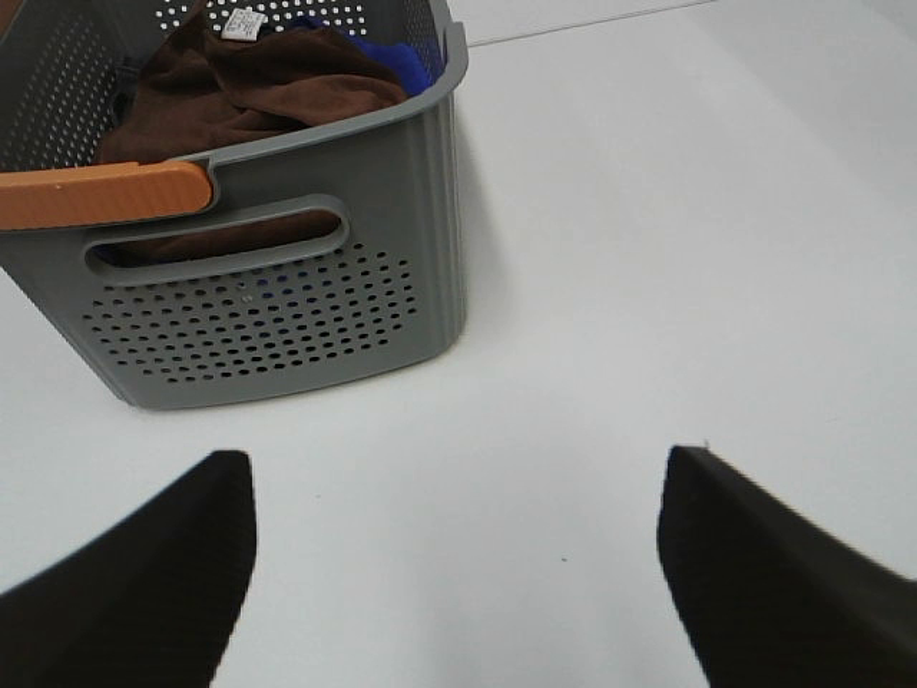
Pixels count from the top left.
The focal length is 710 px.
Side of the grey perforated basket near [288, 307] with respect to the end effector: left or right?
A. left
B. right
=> A.
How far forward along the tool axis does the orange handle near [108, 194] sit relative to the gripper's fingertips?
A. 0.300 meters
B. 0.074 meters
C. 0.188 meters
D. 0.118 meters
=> C.
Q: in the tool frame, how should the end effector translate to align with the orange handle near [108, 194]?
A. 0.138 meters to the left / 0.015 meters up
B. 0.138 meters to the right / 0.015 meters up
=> A.
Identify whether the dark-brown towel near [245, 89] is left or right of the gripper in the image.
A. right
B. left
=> B.
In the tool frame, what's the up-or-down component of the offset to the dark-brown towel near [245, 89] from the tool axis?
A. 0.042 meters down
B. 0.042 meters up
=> B.
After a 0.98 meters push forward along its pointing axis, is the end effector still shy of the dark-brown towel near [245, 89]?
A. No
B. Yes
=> A.
